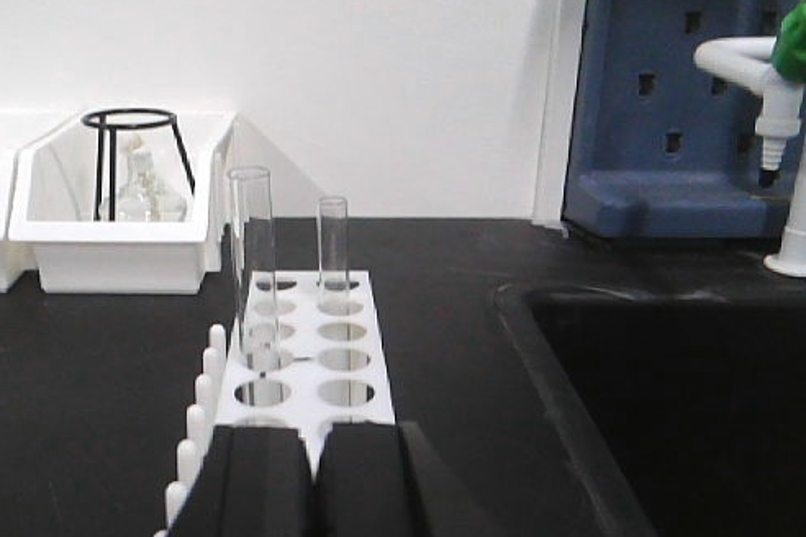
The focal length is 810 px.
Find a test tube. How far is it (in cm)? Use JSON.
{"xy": [251, 182], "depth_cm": 32.6}
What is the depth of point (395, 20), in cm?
79.1
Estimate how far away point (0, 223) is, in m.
0.634
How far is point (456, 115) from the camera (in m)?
0.821
